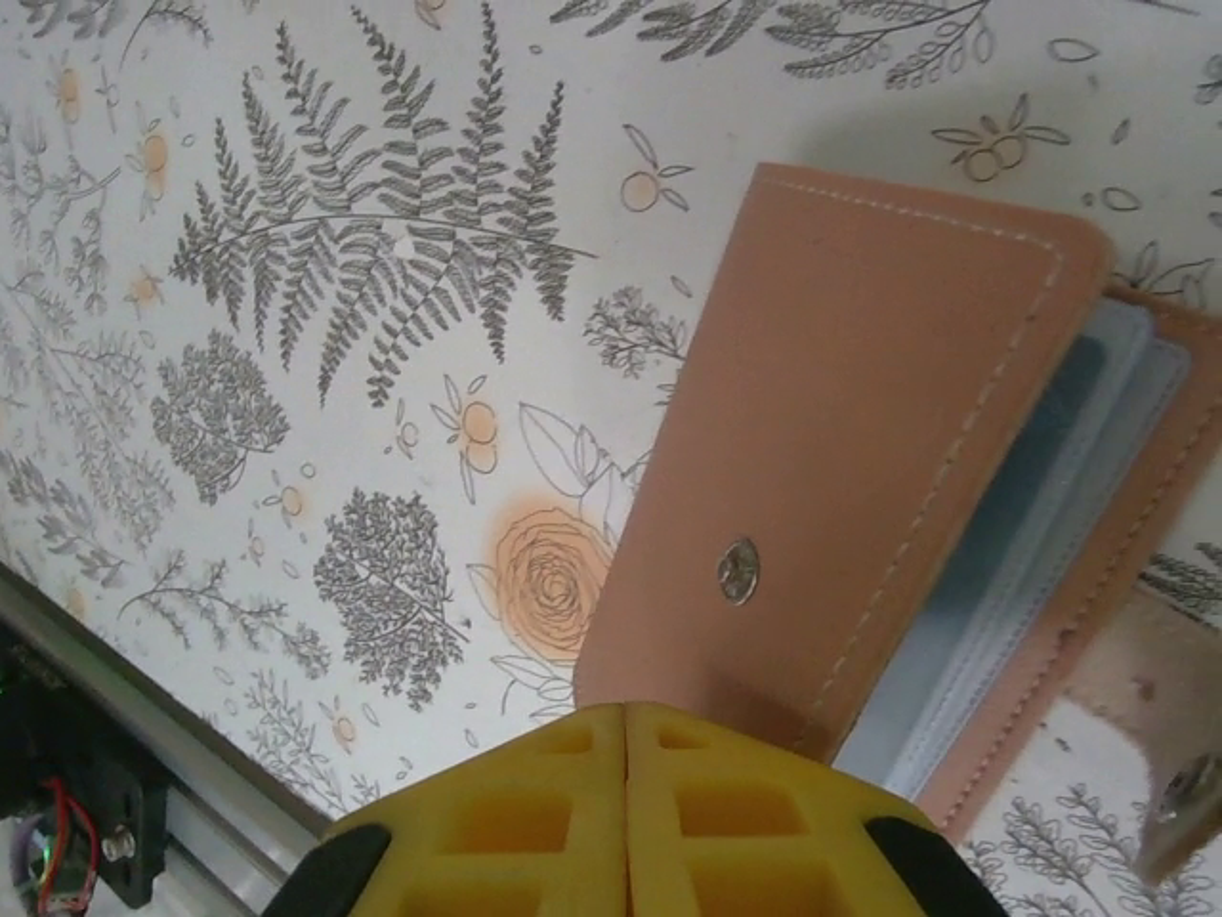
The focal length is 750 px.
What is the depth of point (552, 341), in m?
0.168
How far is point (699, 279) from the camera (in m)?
0.147
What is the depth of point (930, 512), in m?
0.085
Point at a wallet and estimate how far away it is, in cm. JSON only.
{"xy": [936, 440], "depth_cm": 8.5}
